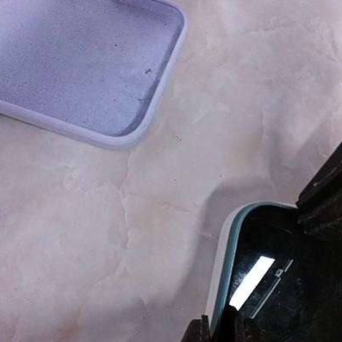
Along the gripper's forward direction, how far do the fingertips have left to the empty case at column 62, row 51? Answer: Only counting the approach direction, the empty case at column 62, row 51 is forward of the fingertip plane by 59 mm.
side-to-side offset of the empty case at column 62, row 51 from fingertips Answer: In the left-right direction, the empty case at column 62, row 51 is displaced from the claw by 66 mm to the left.
